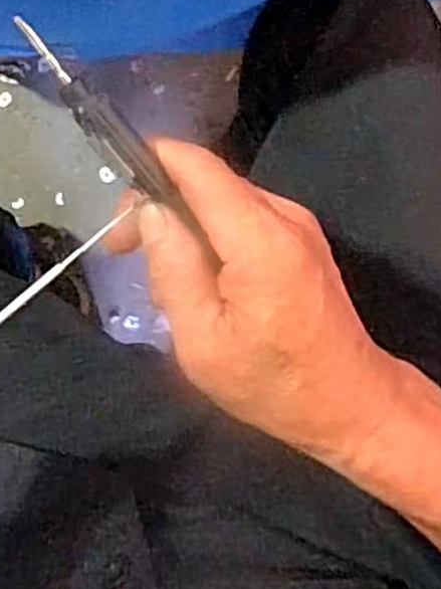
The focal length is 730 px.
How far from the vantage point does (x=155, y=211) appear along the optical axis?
30.0cm

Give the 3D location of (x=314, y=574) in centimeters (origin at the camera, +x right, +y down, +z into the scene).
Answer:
(3.6, 11.1, 34.1)

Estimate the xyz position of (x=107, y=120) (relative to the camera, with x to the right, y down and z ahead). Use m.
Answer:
(-0.043, -0.067, 0.274)

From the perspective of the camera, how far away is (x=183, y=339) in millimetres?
302

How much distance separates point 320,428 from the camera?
0.303 meters

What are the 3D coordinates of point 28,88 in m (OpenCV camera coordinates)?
(-0.250, -0.266, 0.908)

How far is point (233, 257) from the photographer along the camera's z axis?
0.939 feet

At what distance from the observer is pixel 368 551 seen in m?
0.355

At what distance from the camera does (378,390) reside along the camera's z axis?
0.309 metres

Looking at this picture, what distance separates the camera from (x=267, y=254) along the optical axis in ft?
0.920

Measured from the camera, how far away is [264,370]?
29.3 centimetres

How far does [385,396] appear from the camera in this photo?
31.2 cm
